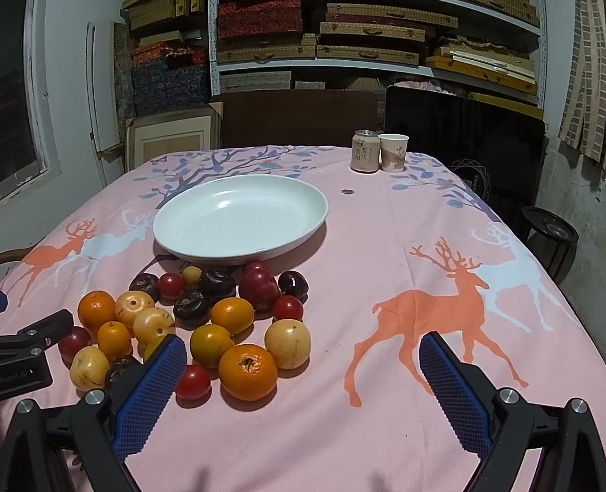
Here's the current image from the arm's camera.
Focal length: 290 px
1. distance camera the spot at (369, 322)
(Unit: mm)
Around 265 millimeters.
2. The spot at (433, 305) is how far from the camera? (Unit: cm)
Around 28.5 centimeters.
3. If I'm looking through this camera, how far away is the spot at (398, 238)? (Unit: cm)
Around 39.3 centimeters.
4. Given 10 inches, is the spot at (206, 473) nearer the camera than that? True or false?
True.
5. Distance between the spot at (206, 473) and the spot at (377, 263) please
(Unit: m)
Around 0.290 meters.
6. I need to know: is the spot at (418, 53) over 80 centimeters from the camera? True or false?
True.
